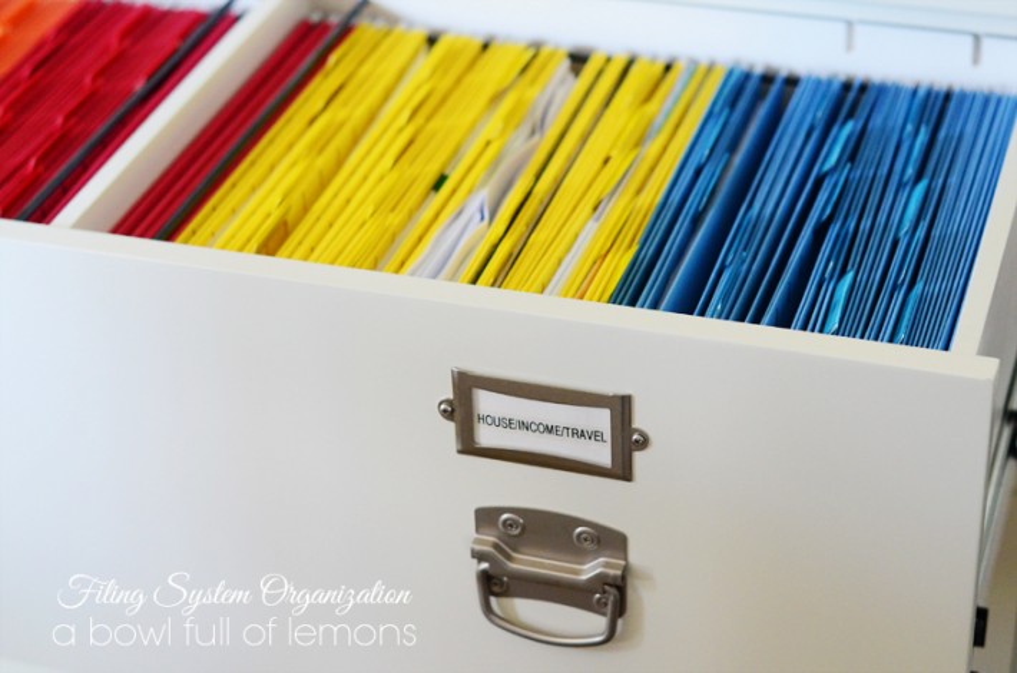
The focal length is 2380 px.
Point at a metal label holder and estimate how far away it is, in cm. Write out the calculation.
Location: (552, 395)
Edges: (440, 403), (648, 446)
Size in the image = √((648 − 440)² + (446 − 403)²) = 212 px
Real size ≈ 9.3 cm
Depth = focal length × real size / size in the image = 2380 × 9.3 / 212 = 104.4 cm
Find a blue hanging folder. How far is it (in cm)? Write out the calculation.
Location: (858, 205)
Edges: (818, 331), (893, 88)
Size in the image = √((893 − 818)² + (331 − 88)²) = 254 px
Real size ≈ 12.1 cm
Depth = focal length × real size / size in the image = 2380 × 12.1 / 254 = 113.4 cm
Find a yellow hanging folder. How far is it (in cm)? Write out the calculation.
Location: (655, 186)
Edges: (595, 298), (718, 66)
Size in the image = √((718 − 595)² + (298 − 66)²) = 263 px
Real size ≈ 12.6 cm
Depth = focal length × real size / size in the image = 2380 × 12.6 / 263 = 114.0 cm
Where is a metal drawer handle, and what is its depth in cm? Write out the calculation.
Location: (549, 569)
Edges: (473, 539), (623, 596)
Size in the image = √((623 − 473)² + (596 − 539)²) = 160 px
Real size ≈ 7.4 cm
Depth = focal length × real size / size in the image = 2380 × 7.4 / 160 = 110.1 cm
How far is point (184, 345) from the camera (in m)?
1.08
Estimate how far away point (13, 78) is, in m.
1.25
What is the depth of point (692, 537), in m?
1.06
